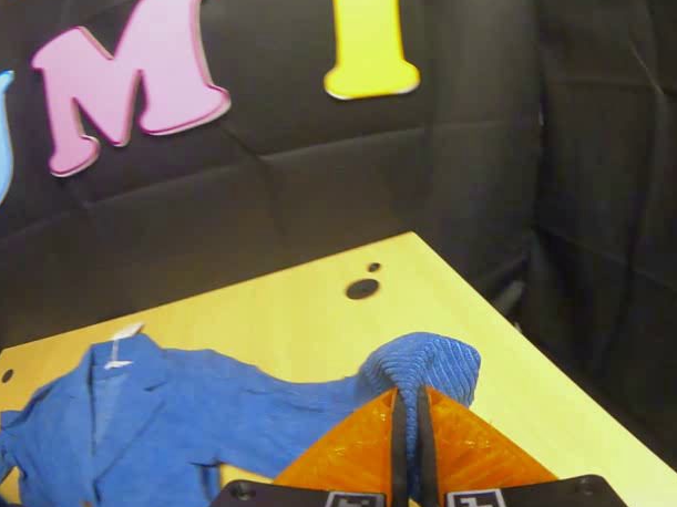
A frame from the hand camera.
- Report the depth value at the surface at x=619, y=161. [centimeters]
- 46.8 cm.
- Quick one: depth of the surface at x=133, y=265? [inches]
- 24.1 in.
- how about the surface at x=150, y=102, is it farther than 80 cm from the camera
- No.
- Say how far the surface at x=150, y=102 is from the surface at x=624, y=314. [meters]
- 1.005 m.
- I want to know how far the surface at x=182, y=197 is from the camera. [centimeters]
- 57.5 cm.
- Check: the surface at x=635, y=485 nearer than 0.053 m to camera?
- No.
